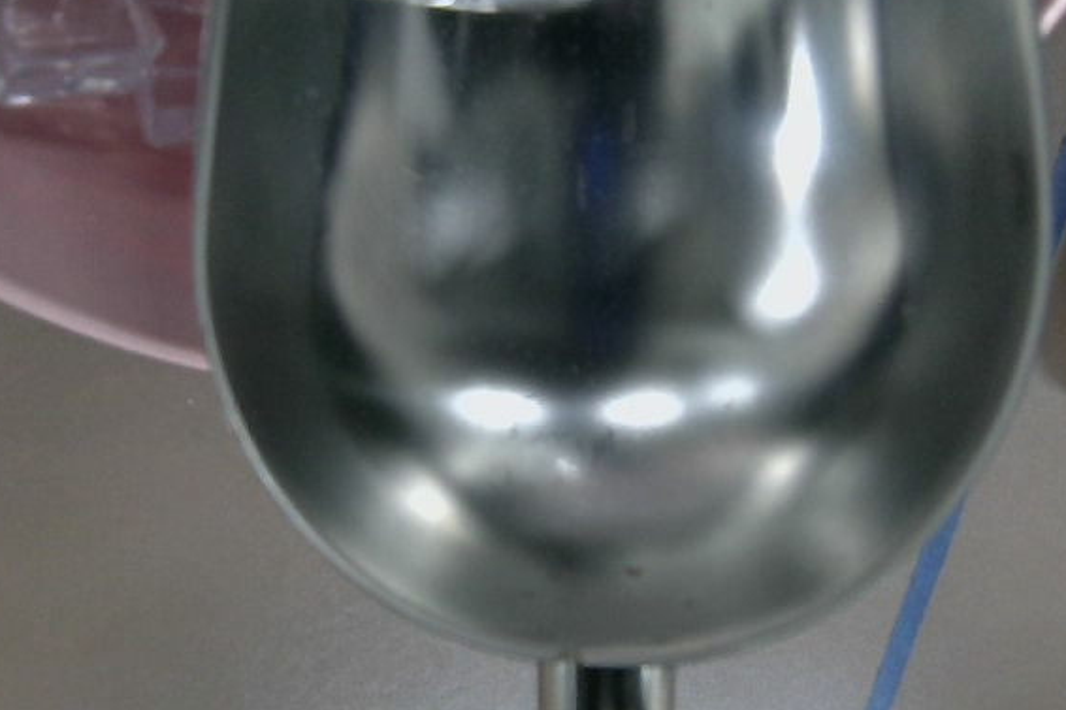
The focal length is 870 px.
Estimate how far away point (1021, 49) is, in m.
0.103
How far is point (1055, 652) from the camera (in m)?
0.322
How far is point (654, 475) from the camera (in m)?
0.114
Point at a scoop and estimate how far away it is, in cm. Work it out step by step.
Location: (622, 304)
Opposite edges: (219, 380), (1017, 380)
Apparent size = 1017 - 219 = 798 px
Real size ≈ 9.6 cm
Depth = focal length * real size / apparent size = 870 * 9.6 / 798 = 10.5 cm
